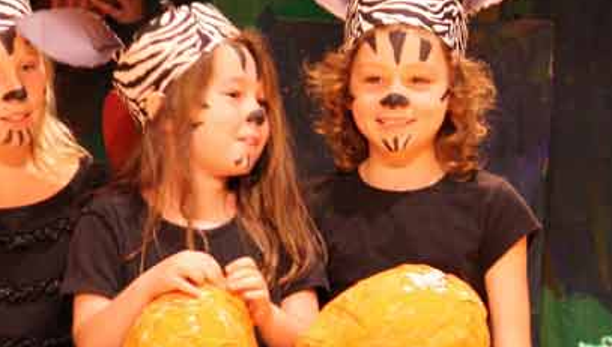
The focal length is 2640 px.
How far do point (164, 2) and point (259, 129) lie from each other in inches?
12.5

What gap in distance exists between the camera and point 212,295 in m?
4.52

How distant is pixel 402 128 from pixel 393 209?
0.25m

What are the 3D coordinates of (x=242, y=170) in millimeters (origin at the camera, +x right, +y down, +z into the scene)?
(-119, -6, 4968)

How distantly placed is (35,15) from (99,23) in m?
0.15

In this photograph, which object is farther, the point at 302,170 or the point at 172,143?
the point at 302,170

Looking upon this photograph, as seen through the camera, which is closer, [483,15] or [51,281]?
[51,281]

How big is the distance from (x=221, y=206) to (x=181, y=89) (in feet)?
0.90

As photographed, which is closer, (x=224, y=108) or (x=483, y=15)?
(x=224, y=108)

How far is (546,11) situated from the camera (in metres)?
6.49

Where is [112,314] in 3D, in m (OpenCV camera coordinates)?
(-0.35, 0.25, 4.69)

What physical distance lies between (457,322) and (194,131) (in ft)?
2.46

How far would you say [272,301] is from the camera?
4.95 metres

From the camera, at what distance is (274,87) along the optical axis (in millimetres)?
5073

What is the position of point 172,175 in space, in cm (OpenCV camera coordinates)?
(-25, 0, 500)

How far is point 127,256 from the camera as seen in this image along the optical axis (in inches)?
193

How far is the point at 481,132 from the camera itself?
5240 mm

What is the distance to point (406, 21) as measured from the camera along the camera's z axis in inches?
198

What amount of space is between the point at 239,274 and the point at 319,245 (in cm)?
54

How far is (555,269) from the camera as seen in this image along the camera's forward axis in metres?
6.62

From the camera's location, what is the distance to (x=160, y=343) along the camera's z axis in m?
4.40
